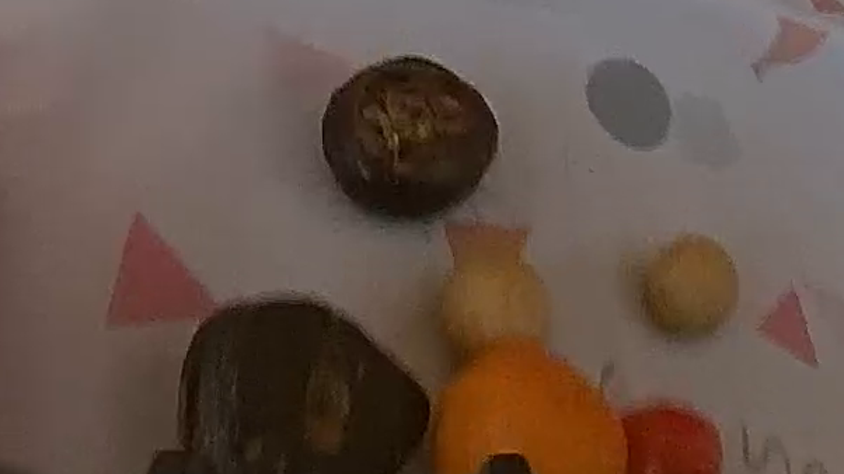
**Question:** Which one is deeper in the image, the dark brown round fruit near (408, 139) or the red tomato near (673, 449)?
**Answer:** dark brown round fruit

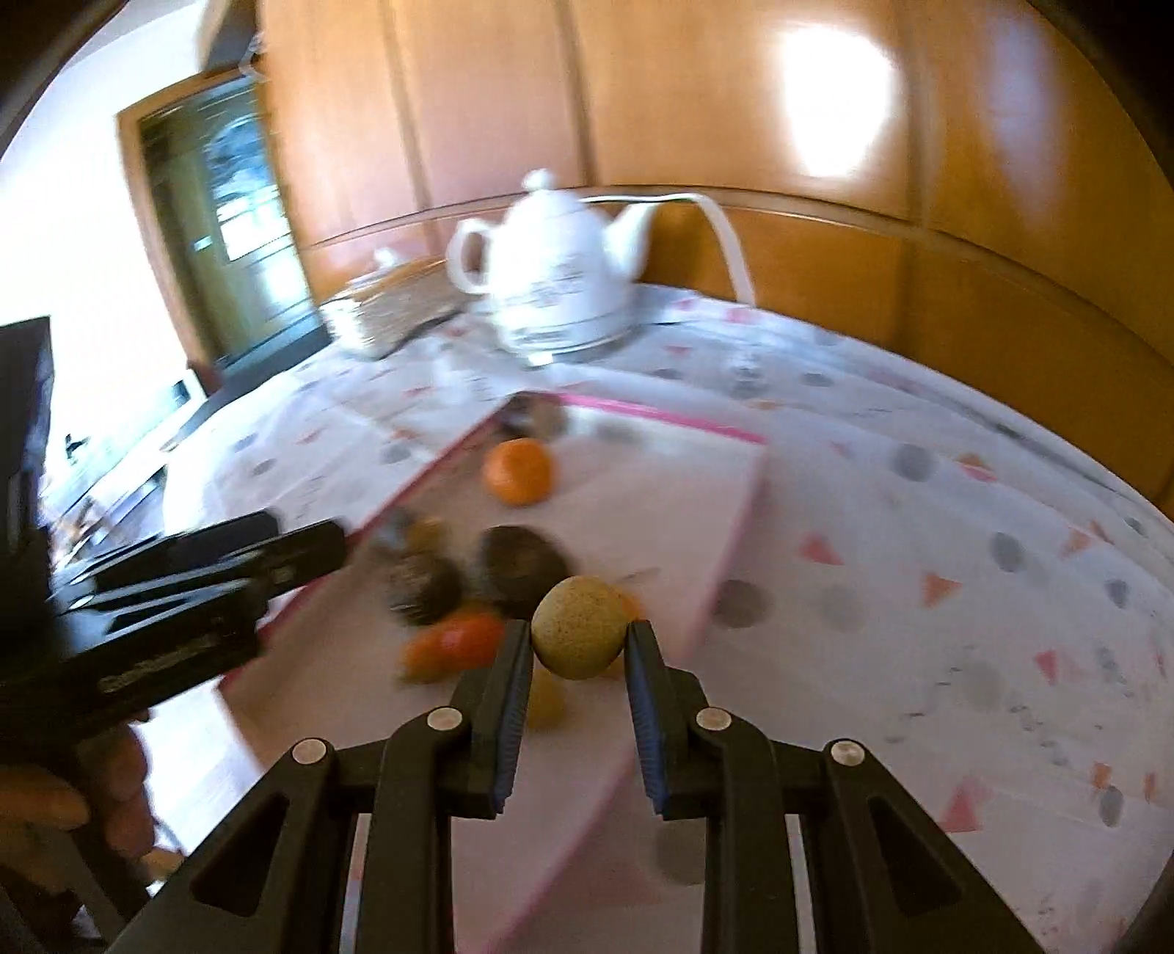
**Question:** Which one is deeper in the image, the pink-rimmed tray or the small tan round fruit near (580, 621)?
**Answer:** pink-rimmed tray

